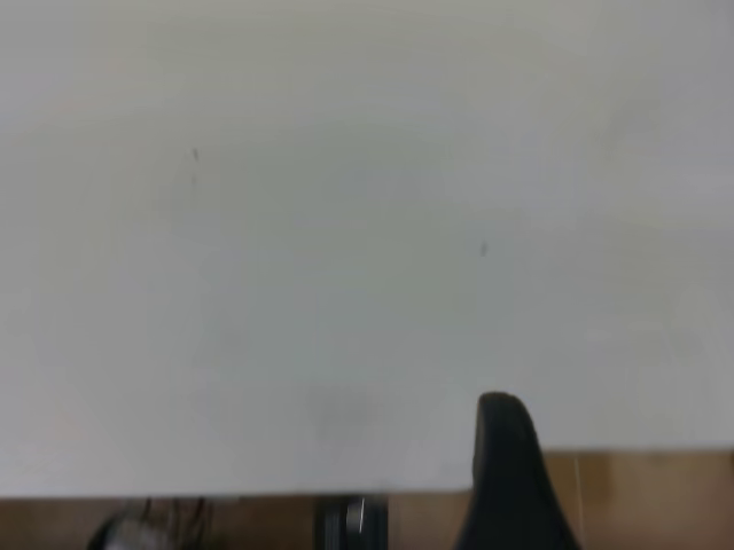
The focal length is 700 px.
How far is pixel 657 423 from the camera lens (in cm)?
46.1

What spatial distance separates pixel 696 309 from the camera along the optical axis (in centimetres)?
48.1

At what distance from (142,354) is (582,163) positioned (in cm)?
32.5

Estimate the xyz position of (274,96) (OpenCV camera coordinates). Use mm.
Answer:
(-71, -132, 498)

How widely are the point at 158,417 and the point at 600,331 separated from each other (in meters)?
0.292

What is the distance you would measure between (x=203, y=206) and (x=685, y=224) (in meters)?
0.332

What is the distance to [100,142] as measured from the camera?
483 millimetres

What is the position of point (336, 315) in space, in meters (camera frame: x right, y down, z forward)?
(-0.025, 0.021, 0.464)

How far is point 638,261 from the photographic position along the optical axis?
0.485 m

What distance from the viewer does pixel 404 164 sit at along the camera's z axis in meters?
0.492

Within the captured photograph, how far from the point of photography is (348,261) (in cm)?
47.3

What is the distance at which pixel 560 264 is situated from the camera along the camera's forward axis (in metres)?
0.481

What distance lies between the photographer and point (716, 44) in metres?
0.526

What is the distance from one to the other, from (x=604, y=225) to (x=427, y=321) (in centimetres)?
14.3

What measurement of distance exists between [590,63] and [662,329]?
0.198 m

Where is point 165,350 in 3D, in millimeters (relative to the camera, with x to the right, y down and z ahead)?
(-134, 43, 452)

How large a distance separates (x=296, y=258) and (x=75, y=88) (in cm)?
19.6

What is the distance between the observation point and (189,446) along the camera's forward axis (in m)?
0.438
